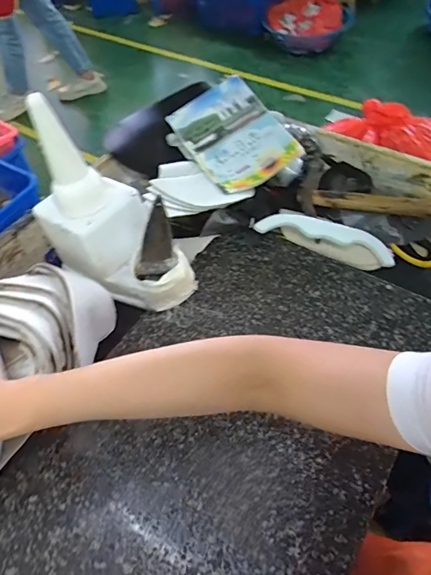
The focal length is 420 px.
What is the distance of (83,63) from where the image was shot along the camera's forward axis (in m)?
2.187

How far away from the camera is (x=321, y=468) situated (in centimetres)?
44.1

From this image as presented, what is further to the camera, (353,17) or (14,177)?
(353,17)

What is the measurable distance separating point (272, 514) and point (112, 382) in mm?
212

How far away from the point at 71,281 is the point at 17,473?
0.217 m

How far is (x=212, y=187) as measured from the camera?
637mm

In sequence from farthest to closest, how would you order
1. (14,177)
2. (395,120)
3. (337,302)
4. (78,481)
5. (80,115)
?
(80,115)
(14,177)
(395,120)
(337,302)
(78,481)

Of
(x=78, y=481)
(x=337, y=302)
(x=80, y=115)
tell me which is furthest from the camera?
(x=80, y=115)

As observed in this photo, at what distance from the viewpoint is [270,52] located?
2235 mm

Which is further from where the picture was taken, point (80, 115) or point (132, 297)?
point (80, 115)

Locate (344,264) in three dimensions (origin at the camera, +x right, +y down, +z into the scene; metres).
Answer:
(0.179, -0.032, 0.590)

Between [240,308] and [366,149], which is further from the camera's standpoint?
[366,149]

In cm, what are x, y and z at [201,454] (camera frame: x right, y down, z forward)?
(-1.5, 18.2, 46.1)

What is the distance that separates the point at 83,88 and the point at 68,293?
7.049 ft

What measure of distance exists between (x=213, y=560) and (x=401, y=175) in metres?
0.555

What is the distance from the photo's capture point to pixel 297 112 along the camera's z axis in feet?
6.586

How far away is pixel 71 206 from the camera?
530 mm

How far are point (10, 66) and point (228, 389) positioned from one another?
226.2cm

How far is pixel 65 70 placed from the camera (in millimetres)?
2393

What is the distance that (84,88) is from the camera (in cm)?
227.3

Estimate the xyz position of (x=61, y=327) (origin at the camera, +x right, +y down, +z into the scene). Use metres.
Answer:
(-0.172, 0.044, 0.475)

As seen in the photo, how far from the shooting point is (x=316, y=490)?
428 mm

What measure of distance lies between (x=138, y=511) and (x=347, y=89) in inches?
77.40
